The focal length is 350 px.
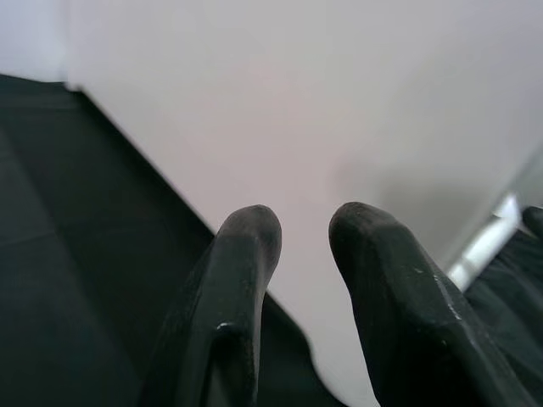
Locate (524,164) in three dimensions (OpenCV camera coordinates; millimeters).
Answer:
(87, -14, 118)

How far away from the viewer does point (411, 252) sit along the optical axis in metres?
0.067

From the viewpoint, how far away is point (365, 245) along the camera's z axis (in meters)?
0.073

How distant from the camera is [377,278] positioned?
6.7 cm

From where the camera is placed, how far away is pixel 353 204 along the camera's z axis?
3.80 inches

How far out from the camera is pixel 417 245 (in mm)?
70

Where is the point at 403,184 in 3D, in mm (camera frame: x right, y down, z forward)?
(53, -8, 142)

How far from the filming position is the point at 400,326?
5.8 cm

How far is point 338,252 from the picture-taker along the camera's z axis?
3.71 inches

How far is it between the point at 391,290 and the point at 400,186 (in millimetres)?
90

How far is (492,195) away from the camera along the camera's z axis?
0.426 feet

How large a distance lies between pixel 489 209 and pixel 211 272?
11.8cm

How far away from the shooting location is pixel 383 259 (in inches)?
2.61

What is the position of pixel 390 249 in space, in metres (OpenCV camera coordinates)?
(0.023, 0.009, 0.067)

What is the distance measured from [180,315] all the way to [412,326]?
1.55 inches

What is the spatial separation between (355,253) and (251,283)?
2.8 centimetres

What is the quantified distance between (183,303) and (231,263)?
0.036 ft

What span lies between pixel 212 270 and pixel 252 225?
0.060 feet
